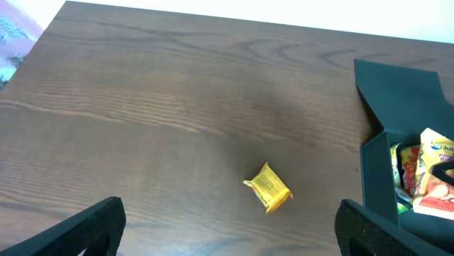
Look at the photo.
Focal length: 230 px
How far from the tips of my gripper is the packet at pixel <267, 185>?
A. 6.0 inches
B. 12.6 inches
B
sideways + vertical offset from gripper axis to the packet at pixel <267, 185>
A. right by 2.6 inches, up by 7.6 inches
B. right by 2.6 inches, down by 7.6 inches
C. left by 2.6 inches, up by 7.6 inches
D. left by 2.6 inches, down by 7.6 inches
B
